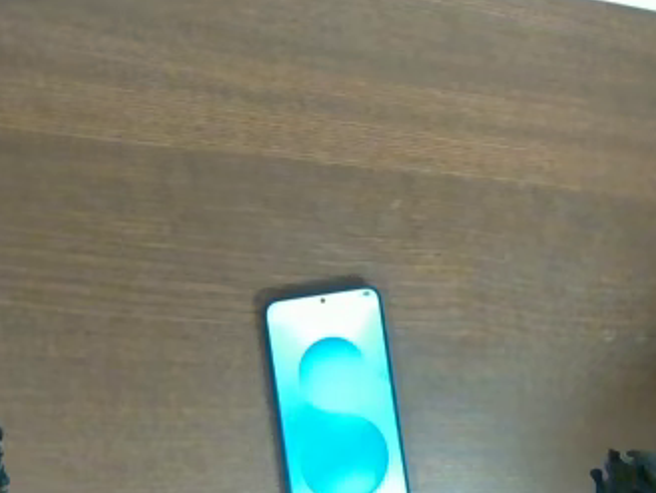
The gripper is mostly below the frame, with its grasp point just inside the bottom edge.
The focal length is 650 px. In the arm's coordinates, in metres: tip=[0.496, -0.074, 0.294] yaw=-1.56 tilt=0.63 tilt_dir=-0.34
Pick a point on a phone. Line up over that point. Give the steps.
Phone: at (324, 328)
Where the gripper would land: (186, 371)
Offset right in the image ≈ 0.081 m
Offset up in the image ≈ 0.027 m
Image right, in the arm's axes = (cos(yaw), sin(yaw)) = (cos(-1.56), sin(-1.56)) = (0.011, -1.000)
Image up, in the arm's axes = (-sin(yaw), cos(yaw)) = (1.000, 0.011)
Move = offset right * image right + offset up * image up = 0.081 * (0.011, -1.000) + 0.027 * (1.000, 0.011) = (0.028, -0.081) m
Target = tip + move = (0.496, -0.074) + (0.028, -0.081) = (0.524, -0.155) m
Distance to move = sqrt(0.028^2 + (-0.081)^2) = 0.086 m
Lined up already (within 0.02 m)? 0.086 >= 0.02, so no
